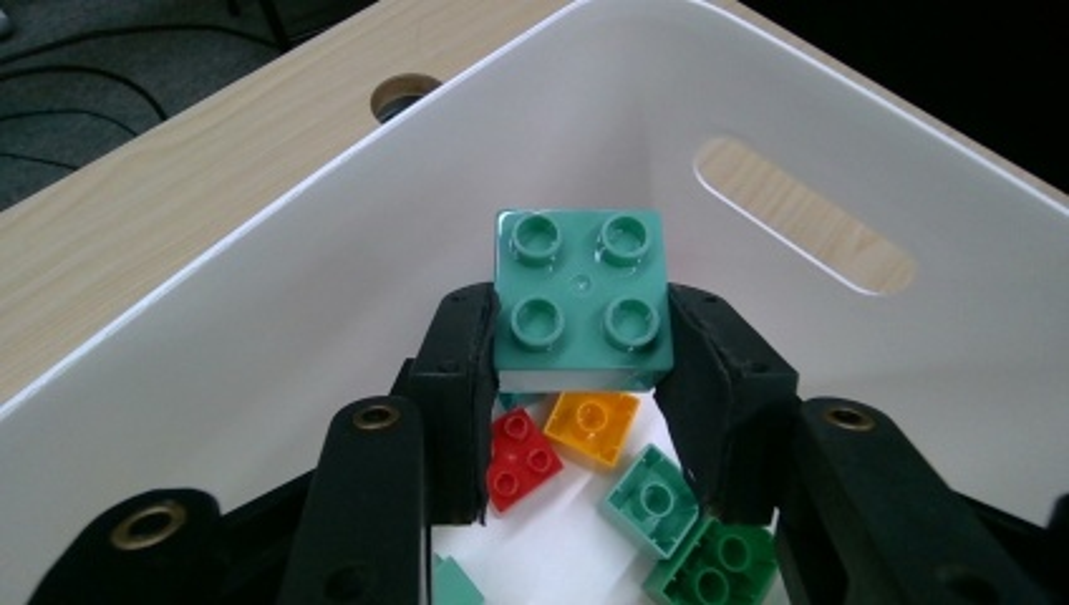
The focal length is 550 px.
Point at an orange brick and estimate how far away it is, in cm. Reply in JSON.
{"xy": [593, 424], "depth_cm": 22.9}
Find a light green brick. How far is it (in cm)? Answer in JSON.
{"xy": [649, 497], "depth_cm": 22.1}
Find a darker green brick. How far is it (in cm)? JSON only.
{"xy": [712, 573], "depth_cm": 20.5}
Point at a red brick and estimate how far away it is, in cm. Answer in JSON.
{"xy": [520, 460], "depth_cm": 21.8}
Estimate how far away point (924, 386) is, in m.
0.193
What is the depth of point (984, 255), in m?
0.157
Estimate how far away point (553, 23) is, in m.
0.152
